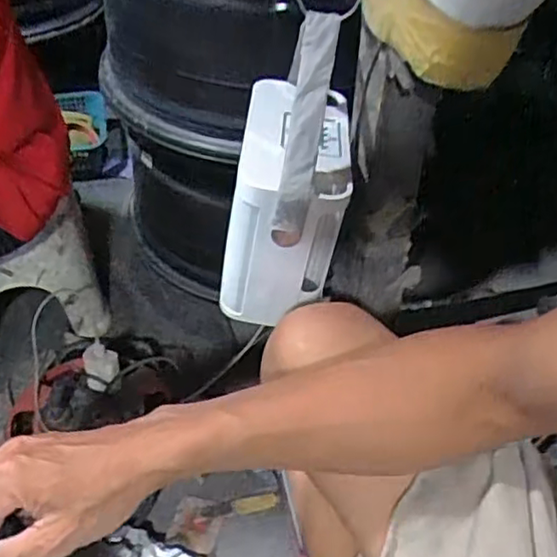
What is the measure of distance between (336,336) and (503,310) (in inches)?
14.40

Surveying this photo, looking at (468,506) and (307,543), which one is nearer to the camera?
(468,506)

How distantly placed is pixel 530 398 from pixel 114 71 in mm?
723

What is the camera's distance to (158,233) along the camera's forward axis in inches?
39.74

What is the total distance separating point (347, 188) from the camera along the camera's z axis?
1.778 ft

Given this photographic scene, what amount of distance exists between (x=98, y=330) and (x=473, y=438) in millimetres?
660

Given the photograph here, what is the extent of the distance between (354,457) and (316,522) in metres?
0.116

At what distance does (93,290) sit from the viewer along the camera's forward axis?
90.9 centimetres

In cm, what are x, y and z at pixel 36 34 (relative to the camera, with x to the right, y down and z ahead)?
(-37.6, -38.0, 99.9)

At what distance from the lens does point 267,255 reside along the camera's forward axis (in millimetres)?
555

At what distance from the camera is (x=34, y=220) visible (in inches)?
29.02

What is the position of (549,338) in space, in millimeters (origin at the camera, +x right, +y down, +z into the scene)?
(153, 34, 362)

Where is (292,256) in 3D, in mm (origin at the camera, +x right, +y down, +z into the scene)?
(12, -19, 559)

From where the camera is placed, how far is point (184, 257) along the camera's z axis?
1001 millimetres

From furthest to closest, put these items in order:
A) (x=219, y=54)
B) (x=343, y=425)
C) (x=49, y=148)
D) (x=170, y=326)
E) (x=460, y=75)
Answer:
(x=170, y=326)
(x=219, y=54)
(x=49, y=148)
(x=460, y=75)
(x=343, y=425)

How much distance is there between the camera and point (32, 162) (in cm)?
69.1

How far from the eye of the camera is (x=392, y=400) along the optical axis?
399 millimetres

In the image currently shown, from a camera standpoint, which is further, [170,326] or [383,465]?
[170,326]

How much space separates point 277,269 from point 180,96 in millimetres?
322

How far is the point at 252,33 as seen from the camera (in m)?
0.773

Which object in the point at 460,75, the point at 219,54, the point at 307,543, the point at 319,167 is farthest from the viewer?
the point at 219,54

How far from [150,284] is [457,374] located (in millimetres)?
691
